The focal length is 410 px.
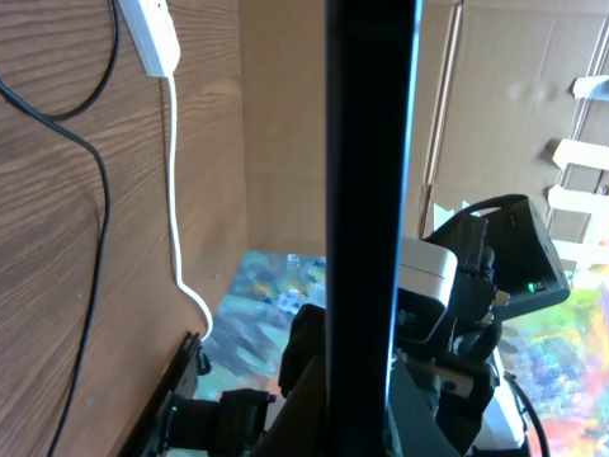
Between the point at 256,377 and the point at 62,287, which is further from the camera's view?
the point at 256,377

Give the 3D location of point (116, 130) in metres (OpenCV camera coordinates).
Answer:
(-0.197, -0.104, 0.451)

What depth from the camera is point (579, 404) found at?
1.220 metres

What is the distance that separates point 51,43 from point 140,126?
15.4 centimetres

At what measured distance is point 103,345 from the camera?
17.98 inches

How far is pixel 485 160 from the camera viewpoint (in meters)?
0.910

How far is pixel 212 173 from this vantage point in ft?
2.514

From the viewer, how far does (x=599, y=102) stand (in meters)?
0.819

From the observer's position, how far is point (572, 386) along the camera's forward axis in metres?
1.195

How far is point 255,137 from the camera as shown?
95.6cm

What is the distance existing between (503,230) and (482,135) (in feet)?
2.432

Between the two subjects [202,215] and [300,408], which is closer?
[300,408]

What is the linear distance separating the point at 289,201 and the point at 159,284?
0.484 meters

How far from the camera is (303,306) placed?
0.223 m

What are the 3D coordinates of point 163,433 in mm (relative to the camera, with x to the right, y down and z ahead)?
(-181, 264, 544)

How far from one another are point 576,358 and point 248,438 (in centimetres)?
108.9

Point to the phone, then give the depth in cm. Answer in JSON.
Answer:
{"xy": [368, 191], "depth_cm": 4.9}

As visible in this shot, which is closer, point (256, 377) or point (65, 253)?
point (65, 253)
